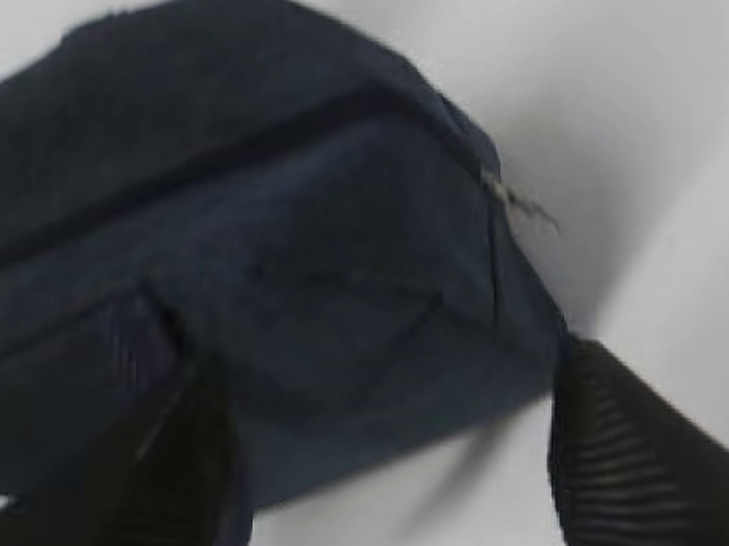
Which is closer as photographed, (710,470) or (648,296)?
(710,470)

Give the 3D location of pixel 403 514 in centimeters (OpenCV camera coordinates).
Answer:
(1.6, 9.8, 32.4)

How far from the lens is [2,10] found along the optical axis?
2.107 feet

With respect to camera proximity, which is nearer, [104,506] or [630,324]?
[104,506]

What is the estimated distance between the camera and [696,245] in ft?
1.00

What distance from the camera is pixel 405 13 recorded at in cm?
42.8

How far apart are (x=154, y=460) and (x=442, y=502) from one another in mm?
245

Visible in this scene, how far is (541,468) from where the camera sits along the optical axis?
0.994ft

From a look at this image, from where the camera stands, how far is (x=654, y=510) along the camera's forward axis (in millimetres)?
82

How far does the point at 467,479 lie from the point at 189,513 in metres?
0.23

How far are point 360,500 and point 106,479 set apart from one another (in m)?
0.26

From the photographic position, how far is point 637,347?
0.30m

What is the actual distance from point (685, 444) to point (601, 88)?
29.2 centimetres

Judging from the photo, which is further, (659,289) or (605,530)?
(659,289)

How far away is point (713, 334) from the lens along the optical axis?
290mm

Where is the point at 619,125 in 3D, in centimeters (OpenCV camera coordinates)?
(11.3, -6.5, 34.0)

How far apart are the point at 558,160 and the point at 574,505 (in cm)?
25.9

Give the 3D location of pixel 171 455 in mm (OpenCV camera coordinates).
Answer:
(-22, 21, 94)

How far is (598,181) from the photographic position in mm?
335

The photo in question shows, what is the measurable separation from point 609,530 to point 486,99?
12.08 inches

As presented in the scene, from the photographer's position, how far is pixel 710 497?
0.08 metres
